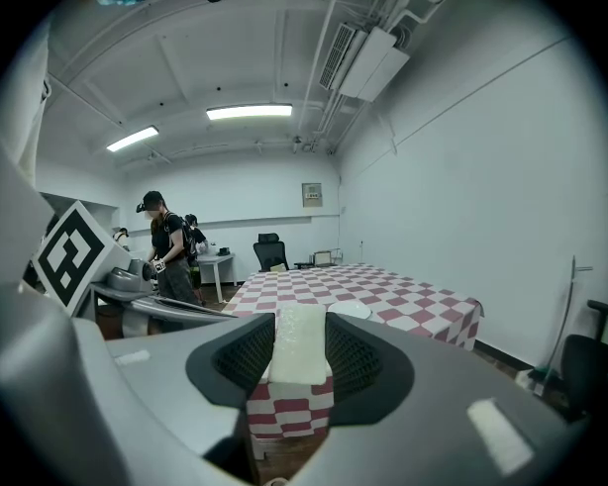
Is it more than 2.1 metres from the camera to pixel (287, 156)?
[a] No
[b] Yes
b
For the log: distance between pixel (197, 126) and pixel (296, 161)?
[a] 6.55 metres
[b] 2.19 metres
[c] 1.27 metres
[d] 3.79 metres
b
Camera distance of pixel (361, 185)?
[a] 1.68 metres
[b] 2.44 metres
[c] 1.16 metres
b
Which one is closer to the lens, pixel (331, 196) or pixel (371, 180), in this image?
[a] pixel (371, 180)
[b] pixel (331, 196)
a
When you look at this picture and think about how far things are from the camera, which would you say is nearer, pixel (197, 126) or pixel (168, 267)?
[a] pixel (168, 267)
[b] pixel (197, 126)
a
